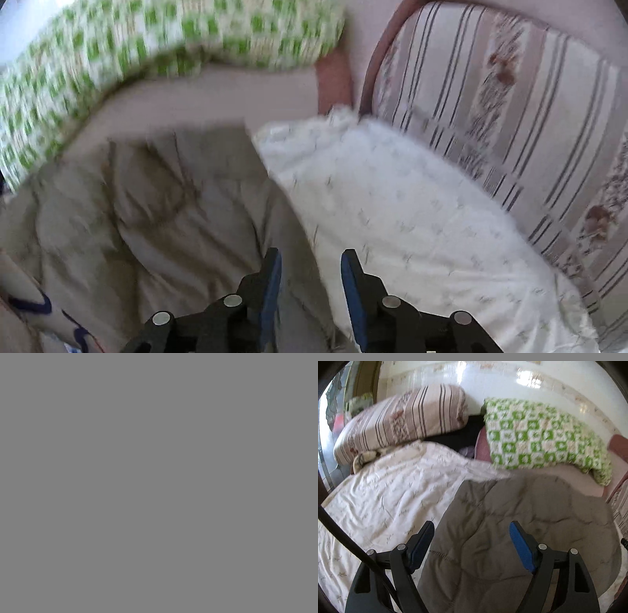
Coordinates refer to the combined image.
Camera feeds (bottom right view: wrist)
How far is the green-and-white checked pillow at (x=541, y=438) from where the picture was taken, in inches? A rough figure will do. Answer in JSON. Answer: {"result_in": 12}
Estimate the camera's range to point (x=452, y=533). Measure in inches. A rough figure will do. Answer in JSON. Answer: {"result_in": 6}
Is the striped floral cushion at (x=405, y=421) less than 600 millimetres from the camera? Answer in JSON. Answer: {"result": true}
